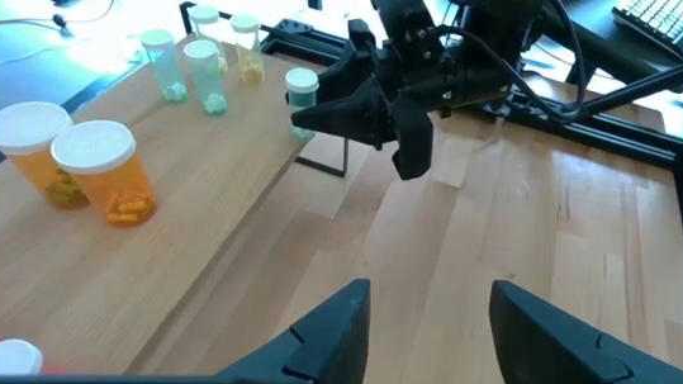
[request] Project the centers of the white cap near [25, 126] and the tiny bottle near [157, 39] onto the image's horizontal axis. Which end of the resulting interval, left or right, comes from the tiny bottle near [157, 39]?
a: left
b: right
[reply] b
[request] Suppose a toss meant for the tiny bottle near [157, 39] hit the white cap near [25, 126] instead. Did it go wide to the right or left of the target, as seen by the camera?
a: right
b: left
[reply] b
[request] If you slide a sheet of paper down over the printed photo from its top edge, which of the tiny bottle near [157, 39] or the white cap near [25, 126] gets hidden first?
a: the white cap
b: the tiny bottle
[reply] b
